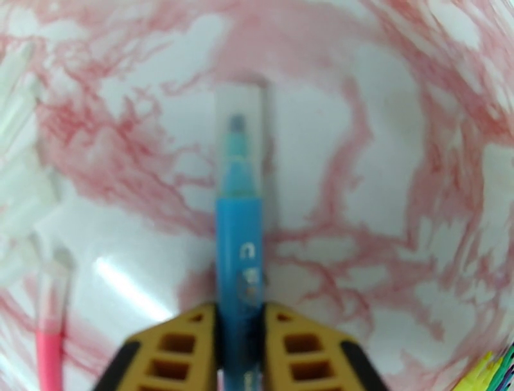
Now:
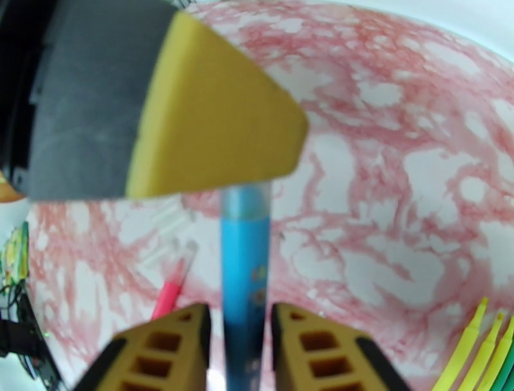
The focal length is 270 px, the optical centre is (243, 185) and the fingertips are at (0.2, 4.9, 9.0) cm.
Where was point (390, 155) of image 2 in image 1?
[471, 137]
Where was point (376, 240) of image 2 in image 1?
[426, 289]
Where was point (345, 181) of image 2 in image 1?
[408, 165]
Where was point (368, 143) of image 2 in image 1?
[445, 99]
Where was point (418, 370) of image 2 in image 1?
out of view
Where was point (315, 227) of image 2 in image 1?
[338, 260]
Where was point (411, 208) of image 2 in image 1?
[475, 239]
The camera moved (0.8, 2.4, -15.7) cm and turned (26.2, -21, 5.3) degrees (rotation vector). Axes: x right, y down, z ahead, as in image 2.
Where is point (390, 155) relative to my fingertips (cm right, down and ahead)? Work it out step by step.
Same point in image 1: (471, 137)
Lens distortion: too large to triangulate
Depth by eye ≈ 20.7 cm
Right of the camera ≈ 13.0 cm
Down from the camera ≈ -2.6 cm
Offset = (right, down, depth) − fingertips = (13.0, -2.6, 20.7) − (0.2, 4.9, 9.0) = (12.8, -7.5, 11.7) cm
If I closed now, would that point be between the fingertips? no
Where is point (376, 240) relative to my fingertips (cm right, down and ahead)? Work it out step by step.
Same point in image 1: (426, 289)
Lens distortion: too large to triangulate
Depth by eye ≈ 18.6 cm
Right of the camera ≈ 10.4 cm
Down from the camera ≈ 4.2 cm
Offset = (right, down, depth) − fingertips = (10.4, 4.2, 18.6) − (0.2, 4.9, 9.0) = (10.2, -0.7, 9.6) cm
If I closed now, would that point be between the fingertips? no
